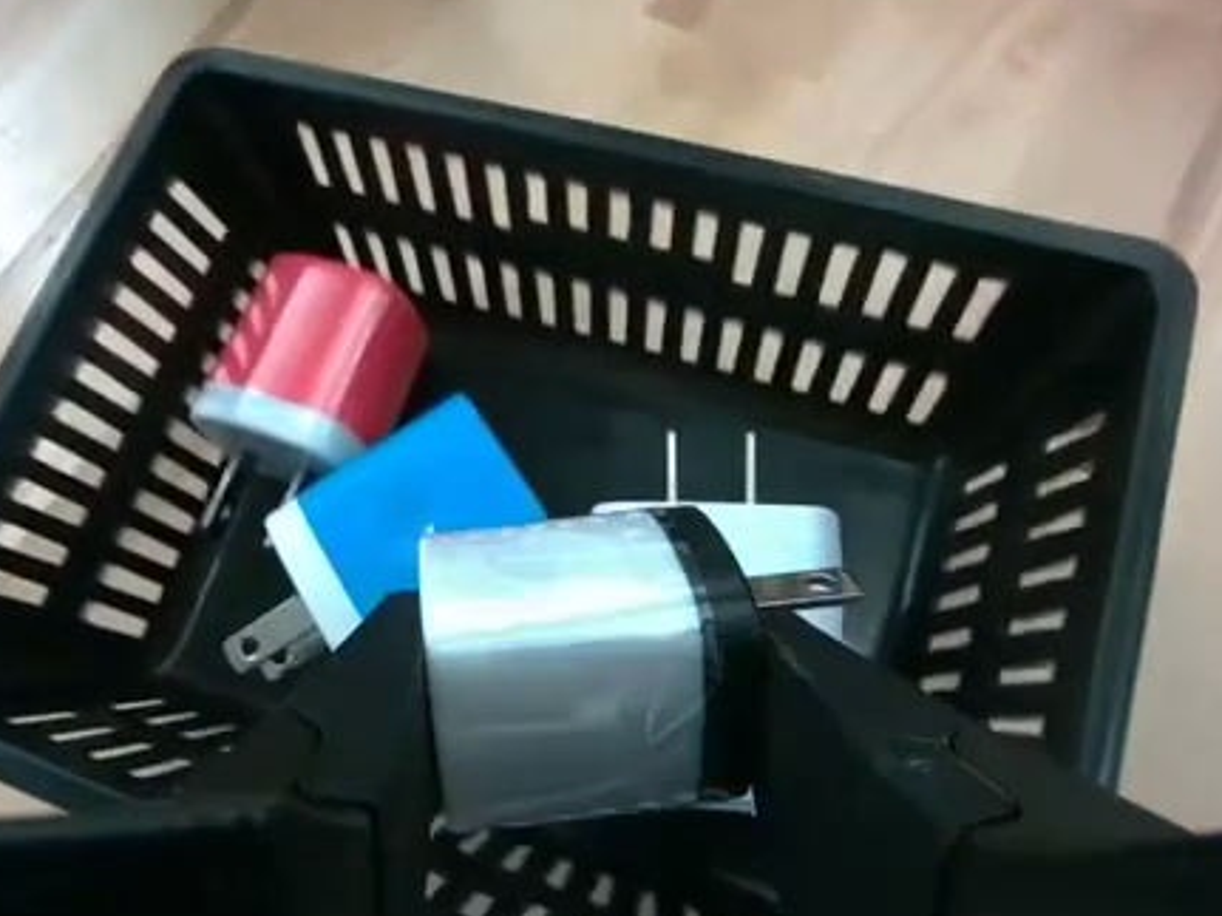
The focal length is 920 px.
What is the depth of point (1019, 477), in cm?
13.7
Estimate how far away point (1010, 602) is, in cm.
12.7
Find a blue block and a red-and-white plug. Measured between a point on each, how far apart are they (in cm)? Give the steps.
Blue block: pixel (426, 500), depth ≈ 13.9 cm
Red-and-white plug: pixel (307, 364), depth ≈ 15.3 cm
Offset across the image ≈ 3.1 cm
Depth offset = 15.3 - 13.9 = 1.4 cm
Total distance = √(offset across the image² + depth offset²) = √(3.1² + 1.4²) = 3.4 cm
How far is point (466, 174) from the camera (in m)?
0.15
